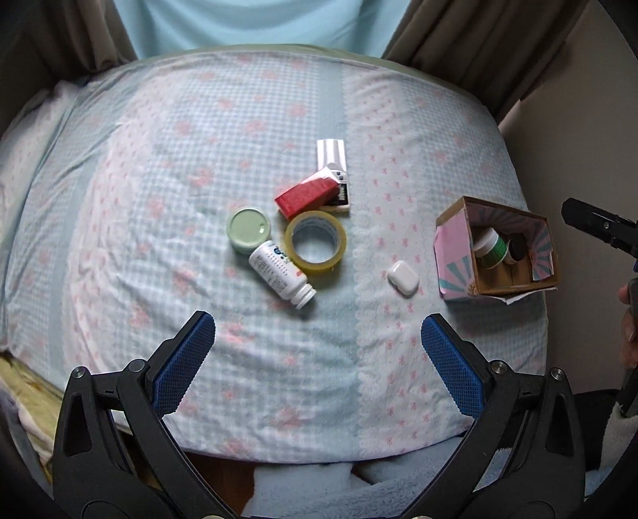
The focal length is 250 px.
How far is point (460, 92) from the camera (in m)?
0.668
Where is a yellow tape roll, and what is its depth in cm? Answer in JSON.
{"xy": [315, 241], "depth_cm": 41.6}
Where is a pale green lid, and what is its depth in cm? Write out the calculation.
Location: (247, 230)
Edges: (230, 242), (265, 215)
Size in pixels = sqrt((265 - 230)^2 + (242 - 215)^2) = 44 px
Actual size ≈ 6.8 cm
Depth = focal length * actual size / size in pixels = 250 * 6.8 / 44 = 38.6 cm
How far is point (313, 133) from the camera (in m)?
0.486
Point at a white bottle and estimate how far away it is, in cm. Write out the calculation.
Location: (279, 273)
Edges: (256, 248), (308, 302)
Size in pixels = sqrt((308 - 256)^2 + (302 - 248)^2) = 75 px
Actual size ≈ 10.8 cm
Depth = focal length * actual size / size in pixels = 250 * 10.8 / 75 = 36.0 cm
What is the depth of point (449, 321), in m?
0.399
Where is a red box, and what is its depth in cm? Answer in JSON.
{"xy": [305, 197], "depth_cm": 38.9}
